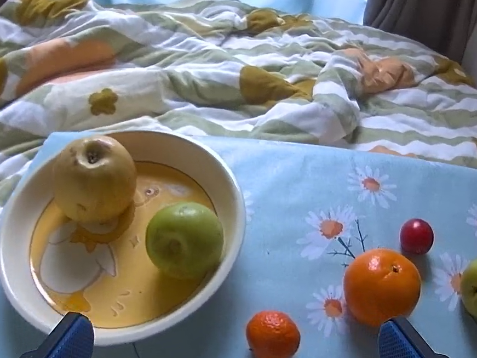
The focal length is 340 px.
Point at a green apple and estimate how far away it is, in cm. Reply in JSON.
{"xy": [184, 240], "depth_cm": 20.8}
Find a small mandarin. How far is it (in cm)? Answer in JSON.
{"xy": [273, 336], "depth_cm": 19.5}
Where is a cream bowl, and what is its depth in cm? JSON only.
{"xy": [20, 235], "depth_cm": 24.2}
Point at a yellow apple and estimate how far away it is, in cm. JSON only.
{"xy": [94, 177], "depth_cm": 23.0}
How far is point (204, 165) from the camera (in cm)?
28.6
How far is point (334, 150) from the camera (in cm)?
34.8
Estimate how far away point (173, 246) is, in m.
0.20
